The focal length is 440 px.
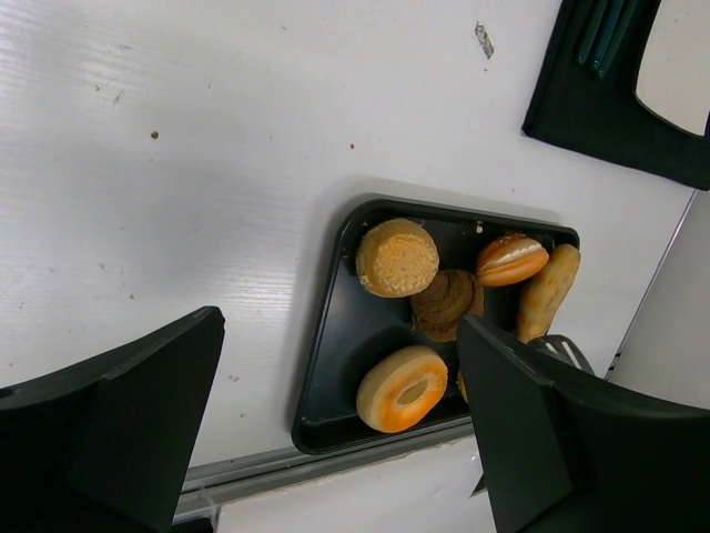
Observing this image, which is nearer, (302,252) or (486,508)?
(302,252)

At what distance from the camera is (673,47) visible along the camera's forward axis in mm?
476

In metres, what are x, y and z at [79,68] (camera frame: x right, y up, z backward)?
(-0.140, 0.103, -0.219)

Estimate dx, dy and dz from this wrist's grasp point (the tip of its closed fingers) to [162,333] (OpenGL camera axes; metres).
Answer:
(-0.043, 0.000, 0.038)

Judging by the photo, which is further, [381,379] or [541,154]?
[541,154]

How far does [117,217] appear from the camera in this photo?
0.831ft

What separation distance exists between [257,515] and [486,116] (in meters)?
0.423

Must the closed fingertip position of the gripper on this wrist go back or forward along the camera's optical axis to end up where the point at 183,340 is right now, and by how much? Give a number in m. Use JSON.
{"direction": "back", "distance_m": 0.037}

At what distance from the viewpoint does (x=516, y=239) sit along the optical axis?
1.412 feet

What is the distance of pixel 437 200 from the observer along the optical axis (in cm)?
39.0

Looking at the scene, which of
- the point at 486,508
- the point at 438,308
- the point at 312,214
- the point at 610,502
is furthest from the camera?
the point at 486,508

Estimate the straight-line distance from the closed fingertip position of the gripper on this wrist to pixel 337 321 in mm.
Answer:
229

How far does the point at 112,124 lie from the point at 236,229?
95 millimetres

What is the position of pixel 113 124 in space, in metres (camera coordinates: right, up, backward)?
(-0.132, 0.079, -0.235)

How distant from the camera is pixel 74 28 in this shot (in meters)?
0.212

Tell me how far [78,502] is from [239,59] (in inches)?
9.78

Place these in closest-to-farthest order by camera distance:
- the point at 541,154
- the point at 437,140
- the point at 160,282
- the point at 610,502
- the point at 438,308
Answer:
the point at 610,502, the point at 160,282, the point at 437,140, the point at 438,308, the point at 541,154

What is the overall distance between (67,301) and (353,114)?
22.1 centimetres

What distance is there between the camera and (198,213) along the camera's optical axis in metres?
0.279

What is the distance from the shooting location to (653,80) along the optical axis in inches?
18.53

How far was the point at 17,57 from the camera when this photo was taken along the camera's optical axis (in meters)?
0.204

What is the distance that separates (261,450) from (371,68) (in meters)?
0.328

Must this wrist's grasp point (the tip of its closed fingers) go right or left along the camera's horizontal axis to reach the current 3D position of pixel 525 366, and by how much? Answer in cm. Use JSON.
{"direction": "right", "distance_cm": 4.4}

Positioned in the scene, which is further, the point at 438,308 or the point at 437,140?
the point at 438,308

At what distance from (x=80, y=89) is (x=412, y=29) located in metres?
0.219

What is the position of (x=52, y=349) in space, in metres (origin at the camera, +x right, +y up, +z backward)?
(-0.183, -0.048, -0.261)

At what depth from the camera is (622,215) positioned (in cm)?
59.1
